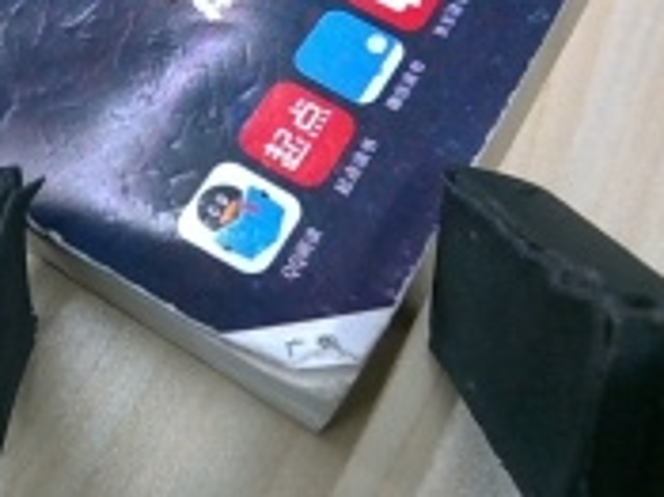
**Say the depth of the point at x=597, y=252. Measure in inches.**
I'd estimate 3.1 in.

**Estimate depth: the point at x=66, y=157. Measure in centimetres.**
Somewhere near 9.3 cm.

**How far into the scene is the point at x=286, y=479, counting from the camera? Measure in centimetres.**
Roughly 10.5 cm from the viewpoint.

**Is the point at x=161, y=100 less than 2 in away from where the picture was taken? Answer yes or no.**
No.

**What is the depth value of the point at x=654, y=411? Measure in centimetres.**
The camera is 7.3 cm from the point at x=654, y=411.

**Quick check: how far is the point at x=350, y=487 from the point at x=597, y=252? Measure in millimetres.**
Straight line: 45 mm.

